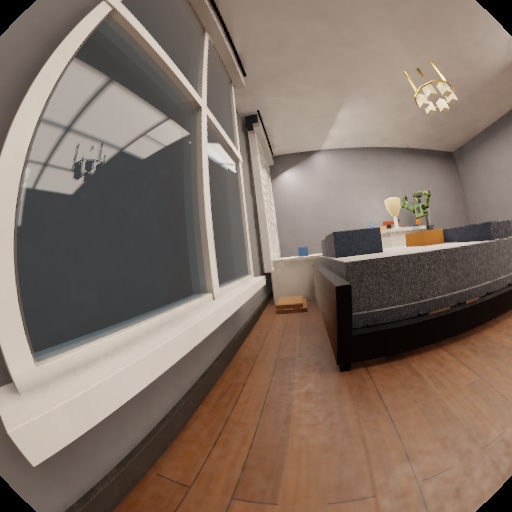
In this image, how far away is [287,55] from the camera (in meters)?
1.35

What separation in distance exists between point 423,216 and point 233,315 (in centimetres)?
382.7

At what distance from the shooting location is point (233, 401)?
0.77m

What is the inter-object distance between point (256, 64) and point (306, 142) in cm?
207.6

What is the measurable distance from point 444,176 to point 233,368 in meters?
5.45

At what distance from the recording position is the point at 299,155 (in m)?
3.71

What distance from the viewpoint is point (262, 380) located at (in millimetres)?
941

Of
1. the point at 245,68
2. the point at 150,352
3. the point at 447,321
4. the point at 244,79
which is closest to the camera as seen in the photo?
the point at 150,352

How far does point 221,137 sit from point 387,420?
5.510 ft

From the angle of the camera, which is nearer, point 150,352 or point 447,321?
point 150,352

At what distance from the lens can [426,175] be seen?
10.156ft

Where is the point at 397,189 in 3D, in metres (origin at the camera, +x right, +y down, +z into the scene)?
(2.884, -1.355, 3.289)

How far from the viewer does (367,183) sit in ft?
11.27

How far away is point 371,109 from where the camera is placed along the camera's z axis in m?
2.16

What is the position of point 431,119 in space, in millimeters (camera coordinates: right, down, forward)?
(3047, -2370, 1992)

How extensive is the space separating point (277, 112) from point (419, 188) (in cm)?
330.9

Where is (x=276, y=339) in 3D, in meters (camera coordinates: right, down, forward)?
(0.160, 0.650, 1.487)

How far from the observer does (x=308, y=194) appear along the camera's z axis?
3699mm

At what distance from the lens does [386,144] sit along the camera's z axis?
3.18 metres

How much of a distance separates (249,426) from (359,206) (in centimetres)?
388.2

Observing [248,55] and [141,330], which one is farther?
[248,55]

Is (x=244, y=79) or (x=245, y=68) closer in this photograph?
(x=245, y=68)

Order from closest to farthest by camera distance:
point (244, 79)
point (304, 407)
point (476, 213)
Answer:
1. point (304, 407)
2. point (244, 79)
3. point (476, 213)
